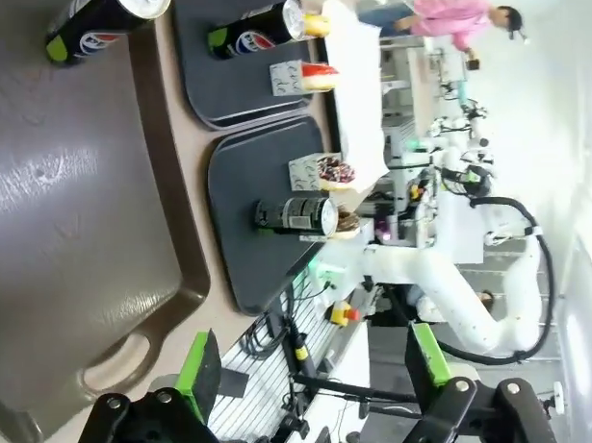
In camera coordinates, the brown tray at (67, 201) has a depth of 26 cm.
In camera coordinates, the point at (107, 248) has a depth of 29 cm.
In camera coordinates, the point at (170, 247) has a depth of 37 cm.
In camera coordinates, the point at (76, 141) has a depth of 26 cm.
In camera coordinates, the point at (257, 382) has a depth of 78 cm.
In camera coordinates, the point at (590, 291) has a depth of 287 cm.
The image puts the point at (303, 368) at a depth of 96 cm.
